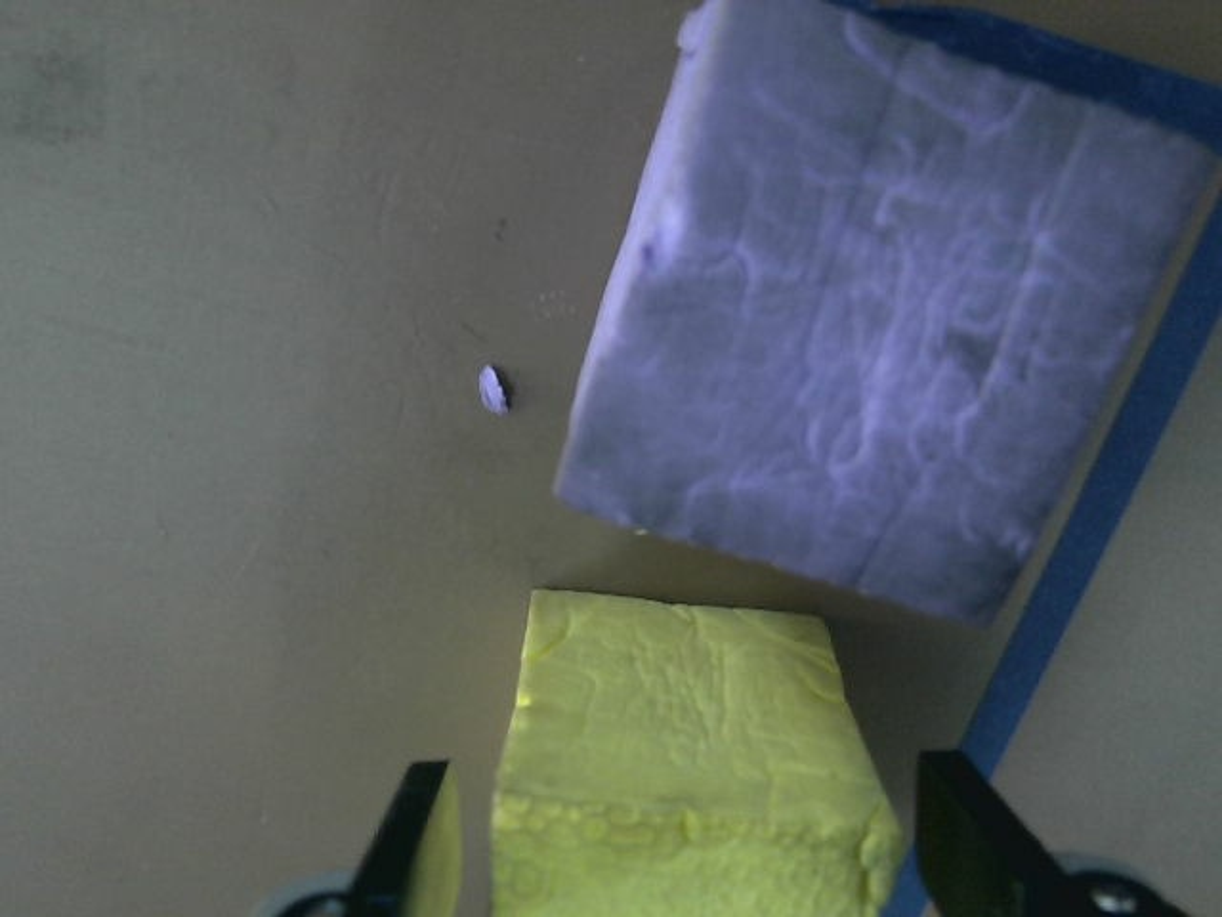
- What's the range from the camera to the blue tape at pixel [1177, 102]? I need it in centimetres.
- Depth: 15 centimeters.
